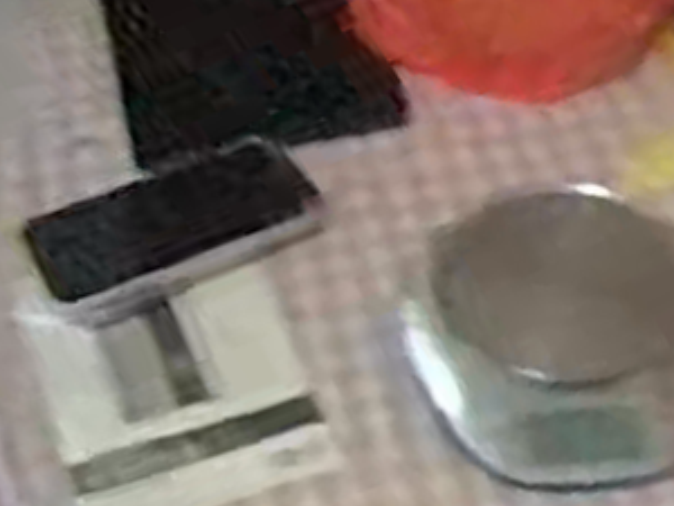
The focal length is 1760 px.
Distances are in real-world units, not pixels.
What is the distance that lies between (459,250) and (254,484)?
169mm

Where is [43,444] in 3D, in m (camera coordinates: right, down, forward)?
(-0.148, 0.097, 0.914)

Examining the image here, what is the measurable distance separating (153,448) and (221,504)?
48 millimetres

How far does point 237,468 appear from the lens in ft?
2.88

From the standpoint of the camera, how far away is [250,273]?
0.95 m

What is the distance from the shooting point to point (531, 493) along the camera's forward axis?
0.85 metres

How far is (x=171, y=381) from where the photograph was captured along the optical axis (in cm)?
91.0

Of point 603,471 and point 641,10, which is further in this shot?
point 641,10

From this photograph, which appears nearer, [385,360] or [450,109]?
[385,360]

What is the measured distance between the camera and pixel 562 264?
0.92 m

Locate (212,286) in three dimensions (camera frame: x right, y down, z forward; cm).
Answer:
(-6.5, 1.8, 94.0)

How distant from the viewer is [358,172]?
1020mm

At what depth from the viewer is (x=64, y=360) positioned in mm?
925

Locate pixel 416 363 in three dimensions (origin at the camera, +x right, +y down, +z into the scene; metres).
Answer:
(0.040, 0.056, 0.890)

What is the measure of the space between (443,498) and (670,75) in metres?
0.29

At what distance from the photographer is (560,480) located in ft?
2.79

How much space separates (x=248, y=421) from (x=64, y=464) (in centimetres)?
9.5

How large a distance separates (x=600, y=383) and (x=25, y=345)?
297 millimetres

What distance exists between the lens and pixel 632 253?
3.018 ft
